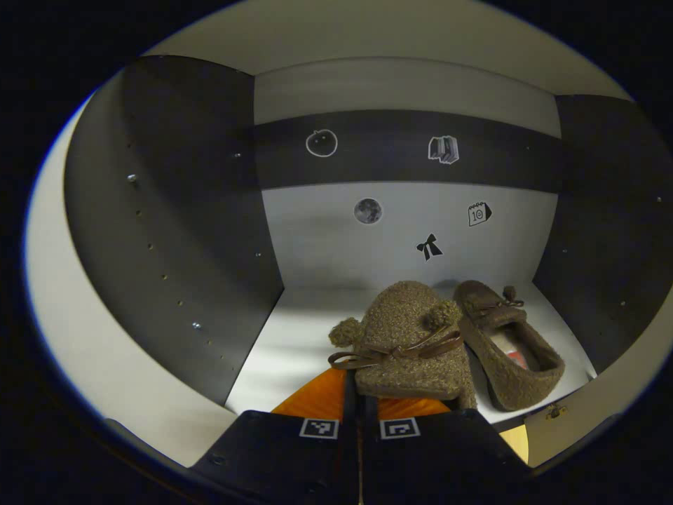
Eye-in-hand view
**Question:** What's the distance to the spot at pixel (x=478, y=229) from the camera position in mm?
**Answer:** Around 293 millimetres

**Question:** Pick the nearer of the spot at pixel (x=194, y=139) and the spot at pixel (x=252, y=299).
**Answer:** The spot at pixel (x=194, y=139)

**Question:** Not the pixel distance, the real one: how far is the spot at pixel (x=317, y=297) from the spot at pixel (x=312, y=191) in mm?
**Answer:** Around 194 millimetres

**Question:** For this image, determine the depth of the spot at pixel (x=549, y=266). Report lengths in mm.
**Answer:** Around 258 millimetres

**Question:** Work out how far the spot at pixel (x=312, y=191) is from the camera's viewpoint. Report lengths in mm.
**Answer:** Around 307 millimetres

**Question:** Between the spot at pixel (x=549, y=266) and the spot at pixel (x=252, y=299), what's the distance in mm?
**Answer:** Around 493 millimetres

